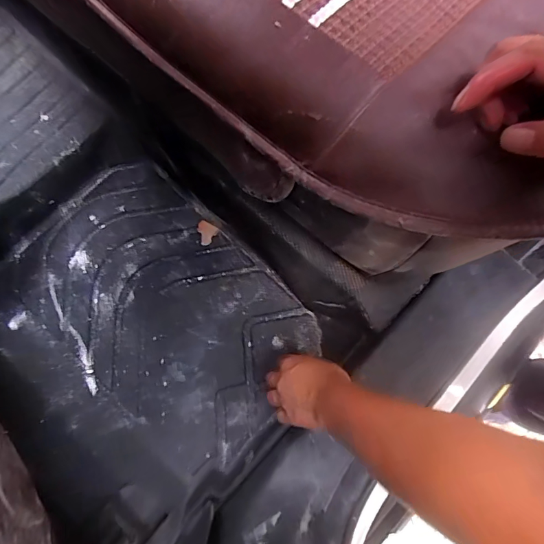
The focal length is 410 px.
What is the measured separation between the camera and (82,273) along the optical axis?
0.631 metres

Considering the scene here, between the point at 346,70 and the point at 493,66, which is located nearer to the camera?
the point at 493,66

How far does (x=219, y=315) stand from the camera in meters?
0.628

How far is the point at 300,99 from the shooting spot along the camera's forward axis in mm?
275

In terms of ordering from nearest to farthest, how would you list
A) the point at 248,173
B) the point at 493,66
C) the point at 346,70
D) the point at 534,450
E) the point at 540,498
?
the point at 540,498 → the point at 534,450 → the point at 493,66 → the point at 346,70 → the point at 248,173

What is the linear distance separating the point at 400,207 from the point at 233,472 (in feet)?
1.513

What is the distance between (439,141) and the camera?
0.876 ft

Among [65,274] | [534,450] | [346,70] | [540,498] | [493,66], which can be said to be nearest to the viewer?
[540,498]

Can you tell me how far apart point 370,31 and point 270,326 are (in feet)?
1.436

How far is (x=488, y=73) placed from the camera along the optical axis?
0.239 m

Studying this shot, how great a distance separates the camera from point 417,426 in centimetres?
27.2

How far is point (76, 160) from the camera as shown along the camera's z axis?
0.619m

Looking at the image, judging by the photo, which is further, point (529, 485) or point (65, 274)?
point (65, 274)

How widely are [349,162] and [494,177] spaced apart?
9.3 cm

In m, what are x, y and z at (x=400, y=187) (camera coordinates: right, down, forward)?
(0.086, -0.057, 0.273)

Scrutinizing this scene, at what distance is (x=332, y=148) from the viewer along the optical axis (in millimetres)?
274

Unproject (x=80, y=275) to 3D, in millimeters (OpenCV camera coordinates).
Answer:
(-296, 6, 630)

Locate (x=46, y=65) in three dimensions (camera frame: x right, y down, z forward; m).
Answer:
(-0.346, -0.316, 0.625)

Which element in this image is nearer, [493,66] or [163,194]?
[493,66]

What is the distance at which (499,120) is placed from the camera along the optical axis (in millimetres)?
262

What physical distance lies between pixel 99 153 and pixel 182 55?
15.75 inches

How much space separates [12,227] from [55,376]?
0.225 m

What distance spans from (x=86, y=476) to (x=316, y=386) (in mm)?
340
